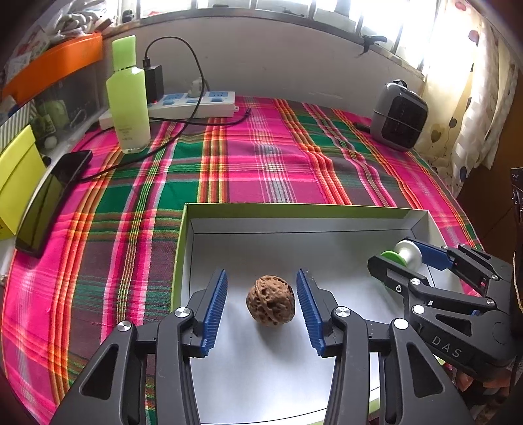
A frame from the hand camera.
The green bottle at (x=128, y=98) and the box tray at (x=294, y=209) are 22 centimeters apart.
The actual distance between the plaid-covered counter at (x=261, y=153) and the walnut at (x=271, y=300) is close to 18 centimeters.
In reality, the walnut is 3 centimeters wide.
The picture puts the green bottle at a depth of 16 centimeters.
